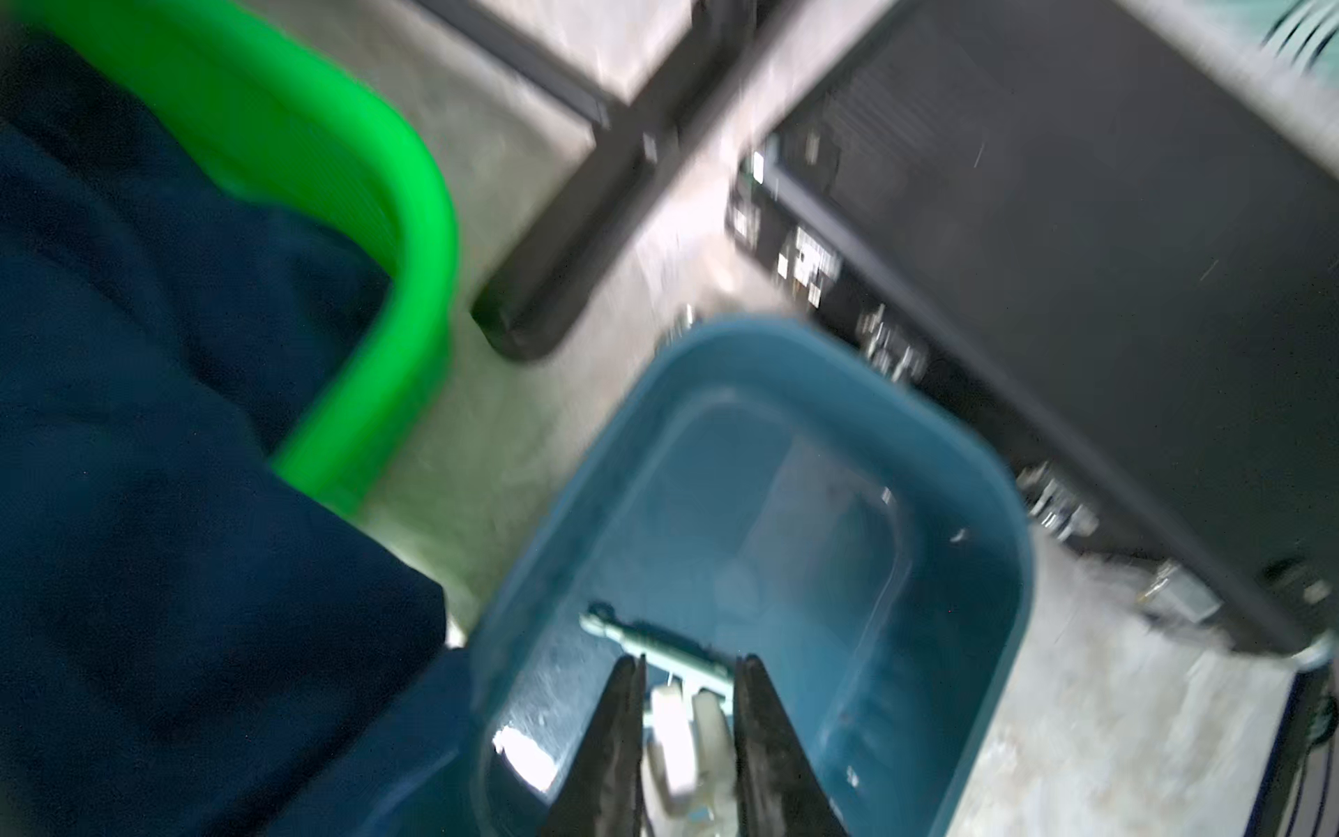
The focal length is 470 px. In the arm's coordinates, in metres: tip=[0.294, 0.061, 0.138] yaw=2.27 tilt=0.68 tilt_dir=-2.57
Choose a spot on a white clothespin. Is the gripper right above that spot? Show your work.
White clothespin: pixel (677, 731)
Spot straight below the gripper: (685, 682)
Error right in the image ≈ -0.003 m
Error up in the image ≈ -0.002 m
Image right, in the arm's axes = (cos(yaw), sin(yaw)) = (cos(2.27), sin(2.27)) = (-0.644, 0.765)
Image up, in the arm's axes = (-sin(yaw), cos(yaw)) = (-0.765, -0.644)
Move = error right * image right + error up * image up = -0.003 * (-0.644, 0.765) + (-0.002) * (-0.765, -0.644) = (0.003, -0.001) m
New position = tip + move = (0.294, 0.061) + (0.003, -0.001) = (0.297, 0.060) m
Distance to move = sqrt(0.003^2 + (-0.001)^2) = 0.003 m
Lined up (within 0.02 m)? 0.003 < 0.02, so yes
